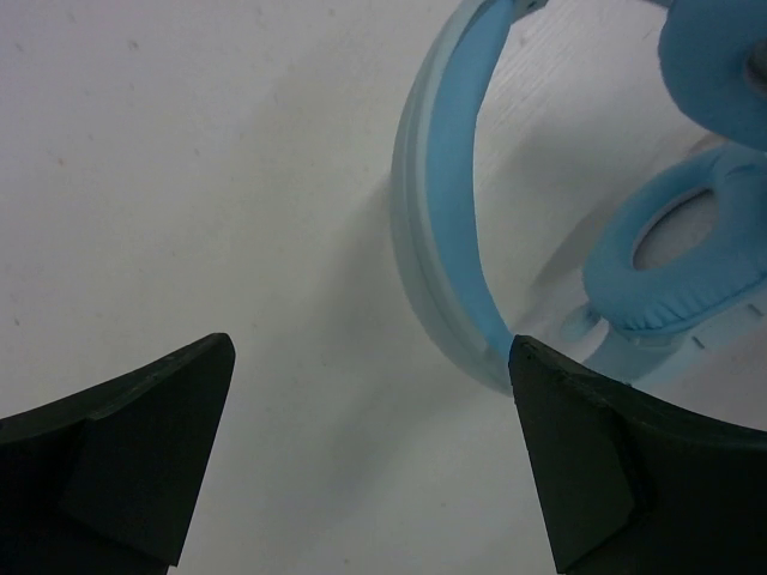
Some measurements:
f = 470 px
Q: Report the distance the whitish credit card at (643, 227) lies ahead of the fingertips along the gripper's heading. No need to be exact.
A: No whitish credit card in view, so I can't say.
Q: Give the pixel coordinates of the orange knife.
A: No orange knife in view, so I can't say.
